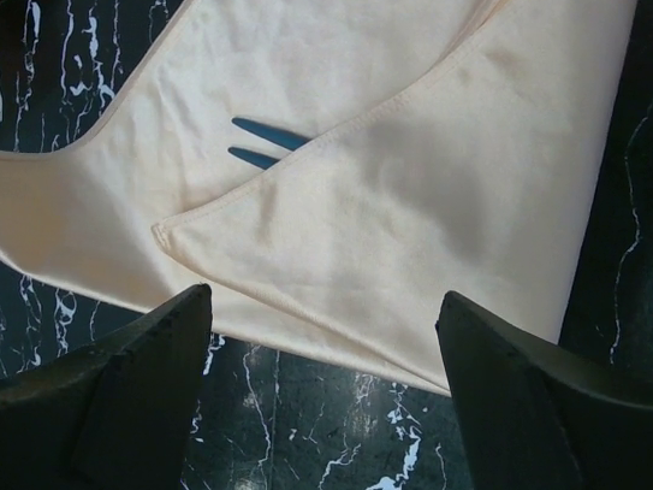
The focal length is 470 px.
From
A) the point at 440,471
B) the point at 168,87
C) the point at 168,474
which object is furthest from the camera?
the point at 168,87

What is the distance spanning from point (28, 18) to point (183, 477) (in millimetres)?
376

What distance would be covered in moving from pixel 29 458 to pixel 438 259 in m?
0.20

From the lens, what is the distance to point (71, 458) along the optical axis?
0.230ft

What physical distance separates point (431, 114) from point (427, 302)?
0.09 m

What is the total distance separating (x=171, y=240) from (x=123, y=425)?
8.78 inches

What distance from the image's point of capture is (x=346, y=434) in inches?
10.61

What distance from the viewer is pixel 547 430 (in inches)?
2.98

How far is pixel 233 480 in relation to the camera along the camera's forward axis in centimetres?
31.1

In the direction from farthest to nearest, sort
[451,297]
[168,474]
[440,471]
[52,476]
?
[440,471]
[451,297]
[168,474]
[52,476]

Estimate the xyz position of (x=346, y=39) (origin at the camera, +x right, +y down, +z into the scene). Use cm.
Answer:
(1.1, -11.0, 24.9)

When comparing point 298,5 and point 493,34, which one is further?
point 298,5

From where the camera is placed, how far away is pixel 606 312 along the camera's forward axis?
0.20 metres

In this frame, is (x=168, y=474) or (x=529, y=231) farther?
(x=529, y=231)

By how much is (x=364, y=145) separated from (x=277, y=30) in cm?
8.8

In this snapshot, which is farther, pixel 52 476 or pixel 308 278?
pixel 308 278

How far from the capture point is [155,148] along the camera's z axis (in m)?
0.32

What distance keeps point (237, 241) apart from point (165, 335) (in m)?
0.18

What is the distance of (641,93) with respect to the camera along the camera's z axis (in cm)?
19.3

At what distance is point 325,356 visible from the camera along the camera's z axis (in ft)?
0.85

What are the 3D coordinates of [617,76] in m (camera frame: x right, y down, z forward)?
(0.122, -0.071, 0.196)

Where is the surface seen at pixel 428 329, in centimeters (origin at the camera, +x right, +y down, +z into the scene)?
(5.1, 4.2, 23.5)

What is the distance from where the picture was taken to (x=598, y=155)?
0.20 meters
